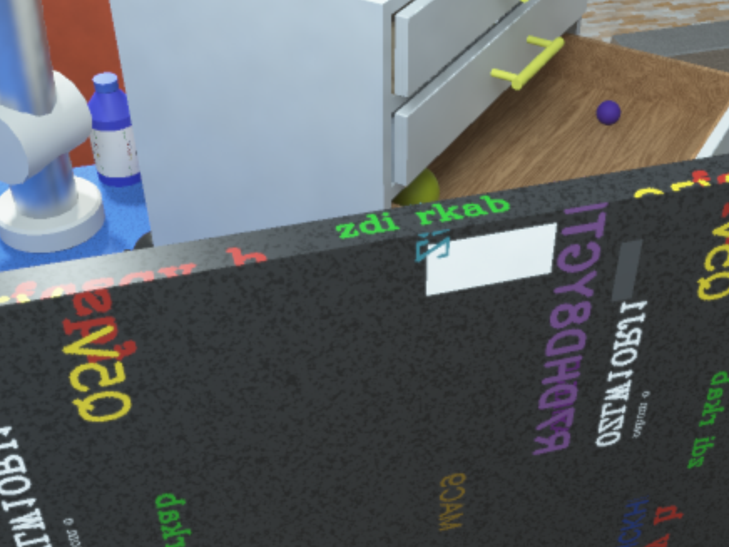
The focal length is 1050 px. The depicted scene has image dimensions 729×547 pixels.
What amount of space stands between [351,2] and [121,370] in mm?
485

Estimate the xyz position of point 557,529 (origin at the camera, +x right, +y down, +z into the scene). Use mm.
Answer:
(104, 138, 558)

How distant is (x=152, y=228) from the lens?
1.116 meters

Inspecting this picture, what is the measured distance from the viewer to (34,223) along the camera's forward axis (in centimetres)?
130.4

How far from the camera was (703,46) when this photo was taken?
242.1 cm

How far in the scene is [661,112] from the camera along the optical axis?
1190 millimetres

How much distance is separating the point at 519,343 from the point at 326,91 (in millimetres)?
470

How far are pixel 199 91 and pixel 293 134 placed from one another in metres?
0.102

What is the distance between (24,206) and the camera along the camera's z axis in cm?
130.5

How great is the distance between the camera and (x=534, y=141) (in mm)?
1144

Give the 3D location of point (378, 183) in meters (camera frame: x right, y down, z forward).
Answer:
(0.012, -0.078, 0.909)

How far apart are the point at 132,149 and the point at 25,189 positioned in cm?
16.8

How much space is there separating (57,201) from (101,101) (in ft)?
0.494

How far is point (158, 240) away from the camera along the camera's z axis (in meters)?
1.123

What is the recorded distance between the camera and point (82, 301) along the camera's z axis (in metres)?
0.388

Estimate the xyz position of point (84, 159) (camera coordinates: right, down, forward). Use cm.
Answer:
(-48.7, -19.7, 186.2)

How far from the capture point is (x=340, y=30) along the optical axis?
841 mm
